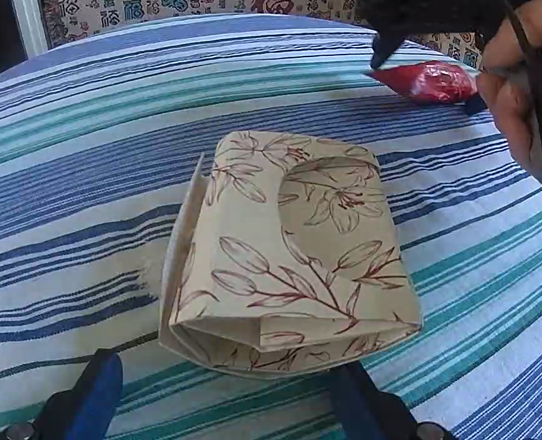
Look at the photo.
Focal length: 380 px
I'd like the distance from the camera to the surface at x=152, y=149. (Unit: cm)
Around 19.4 centimetres
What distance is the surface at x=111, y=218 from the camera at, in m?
Around 0.157 metres
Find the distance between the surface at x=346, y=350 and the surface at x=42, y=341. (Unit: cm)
Around 10.3 centimetres
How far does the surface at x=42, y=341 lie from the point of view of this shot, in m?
Around 0.114 metres
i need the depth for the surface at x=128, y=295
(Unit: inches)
Around 5.2 inches
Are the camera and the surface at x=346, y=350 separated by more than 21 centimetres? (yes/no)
No
